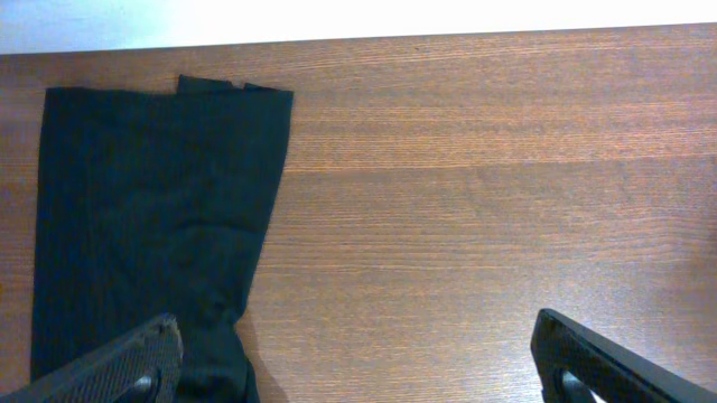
How far away along the pointing direction is the black garment near (163,162) from the gripper fingertips? Roughly is fine. 11 inches
need to line the fingers up with the black garment near (163,162), which way, left or right? left
